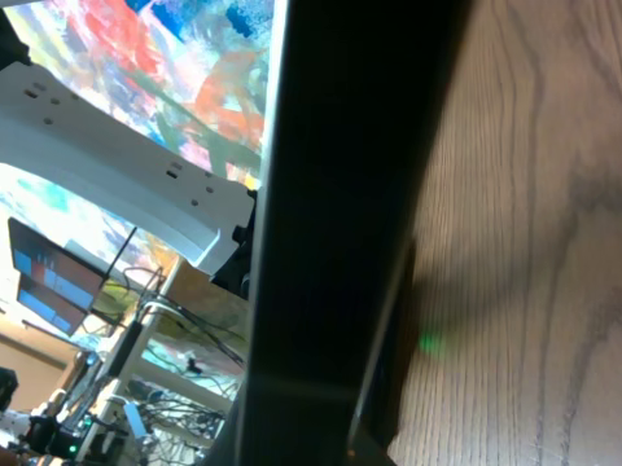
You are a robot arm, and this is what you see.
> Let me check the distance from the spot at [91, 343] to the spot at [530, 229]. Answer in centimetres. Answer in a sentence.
In the real scene, the spot at [91, 343] and the spot at [530, 229] are separated by 256 cm, point to point.
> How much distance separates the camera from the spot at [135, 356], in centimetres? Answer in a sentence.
The spot at [135, 356] appears at a camera distance of 129 cm.
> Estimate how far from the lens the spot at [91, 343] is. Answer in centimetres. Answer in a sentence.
The distance from the camera to the spot at [91, 343] is 234 cm.
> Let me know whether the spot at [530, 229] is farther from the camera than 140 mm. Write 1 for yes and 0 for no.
1
